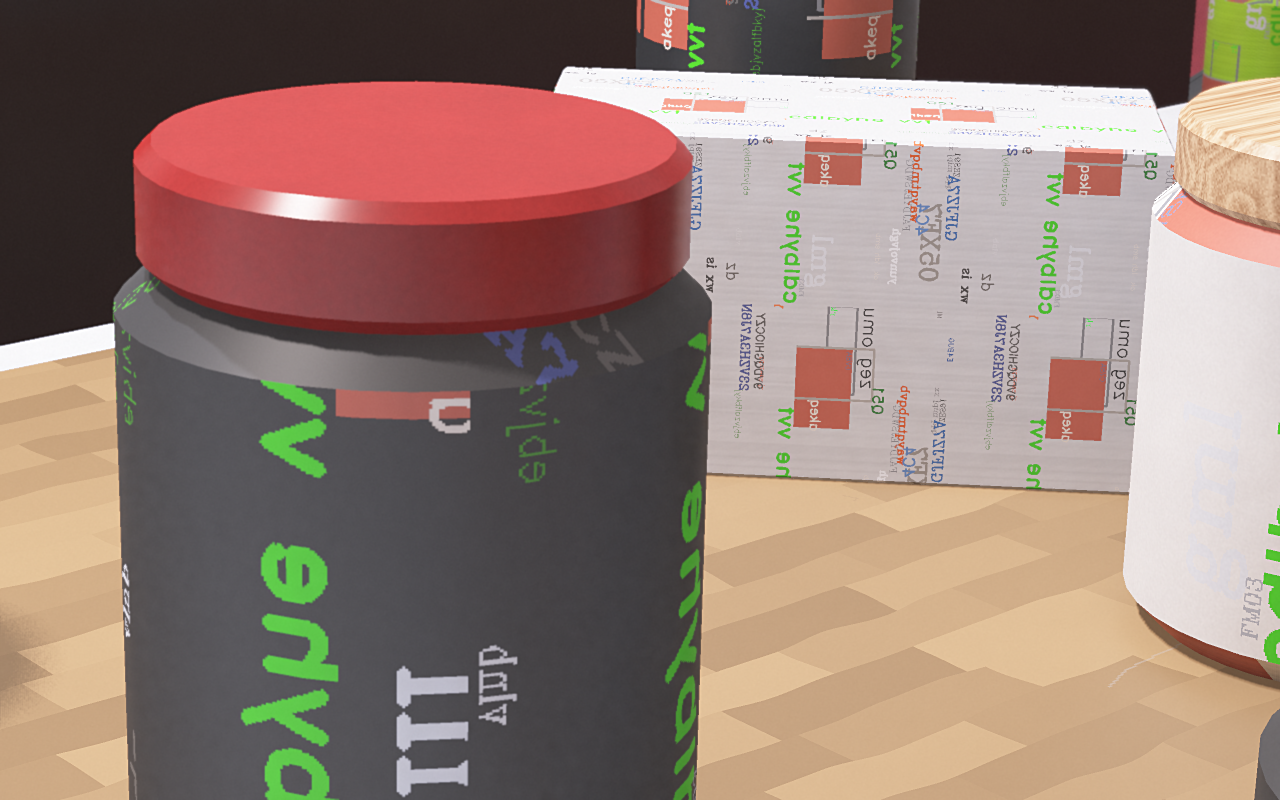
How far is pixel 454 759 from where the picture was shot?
1.102 ft

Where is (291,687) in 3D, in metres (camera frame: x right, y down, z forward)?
(-0.039, 0.032, 0.334)

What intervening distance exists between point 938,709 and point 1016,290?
12.9 centimetres

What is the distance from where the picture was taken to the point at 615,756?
0.35 m

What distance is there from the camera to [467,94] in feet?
1.22

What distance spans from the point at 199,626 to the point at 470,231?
5.8 centimetres

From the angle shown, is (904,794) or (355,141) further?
(904,794)

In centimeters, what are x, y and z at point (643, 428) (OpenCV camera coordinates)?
(0.0, 0.3, 33.7)

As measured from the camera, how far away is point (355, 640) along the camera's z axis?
331 mm

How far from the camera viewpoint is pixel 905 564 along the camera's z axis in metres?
0.60

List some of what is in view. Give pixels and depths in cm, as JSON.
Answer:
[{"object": "box", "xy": [915, 272], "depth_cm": 63.4}]

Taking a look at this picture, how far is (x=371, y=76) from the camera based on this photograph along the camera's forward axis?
1.17 metres

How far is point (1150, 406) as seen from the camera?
0.56 metres

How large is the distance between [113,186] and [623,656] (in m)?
0.79

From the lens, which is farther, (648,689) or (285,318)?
(648,689)

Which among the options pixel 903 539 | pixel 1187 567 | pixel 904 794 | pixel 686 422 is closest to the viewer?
pixel 686 422

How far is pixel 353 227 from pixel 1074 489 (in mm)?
353

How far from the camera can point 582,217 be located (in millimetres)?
326
